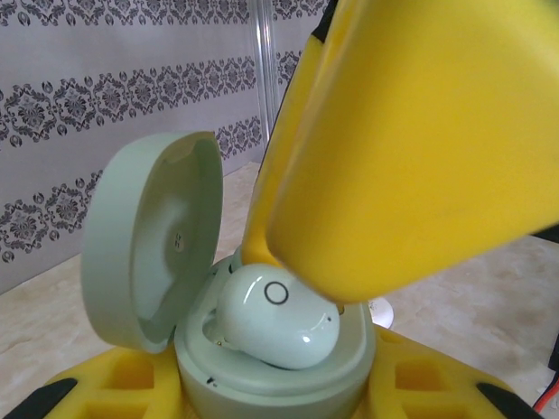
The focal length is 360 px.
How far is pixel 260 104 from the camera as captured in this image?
87.1 cm

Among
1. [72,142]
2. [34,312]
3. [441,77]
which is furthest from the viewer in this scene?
[72,142]

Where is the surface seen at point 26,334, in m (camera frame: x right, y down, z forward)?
(-0.268, 0.132, 0.367)

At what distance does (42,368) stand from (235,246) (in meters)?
0.259

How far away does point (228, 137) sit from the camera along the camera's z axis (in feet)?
2.580

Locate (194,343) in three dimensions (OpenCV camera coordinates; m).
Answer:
(-0.016, 0.024, 0.064)

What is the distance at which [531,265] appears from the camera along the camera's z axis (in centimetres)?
40.7

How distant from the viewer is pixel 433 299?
369 millimetres

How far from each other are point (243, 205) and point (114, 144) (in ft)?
0.760

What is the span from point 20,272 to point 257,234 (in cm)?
51.4

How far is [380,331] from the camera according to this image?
0.080m

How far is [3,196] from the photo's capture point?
1.399ft

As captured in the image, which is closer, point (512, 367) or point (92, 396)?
point (92, 396)

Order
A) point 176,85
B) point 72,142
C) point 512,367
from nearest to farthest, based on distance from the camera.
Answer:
1. point 512,367
2. point 72,142
3. point 176,85

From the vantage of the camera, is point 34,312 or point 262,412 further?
point 34,312

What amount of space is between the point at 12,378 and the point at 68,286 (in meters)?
0.140

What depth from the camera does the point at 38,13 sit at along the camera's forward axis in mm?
432

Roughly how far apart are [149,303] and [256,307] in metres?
0.024

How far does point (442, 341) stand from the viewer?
0.317 metres

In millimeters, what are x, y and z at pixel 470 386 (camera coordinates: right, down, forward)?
(34, 31, 62)

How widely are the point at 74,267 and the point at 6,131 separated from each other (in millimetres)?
191

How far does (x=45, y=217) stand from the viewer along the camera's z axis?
473mm

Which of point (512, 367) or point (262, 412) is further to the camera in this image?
point (512, 367)
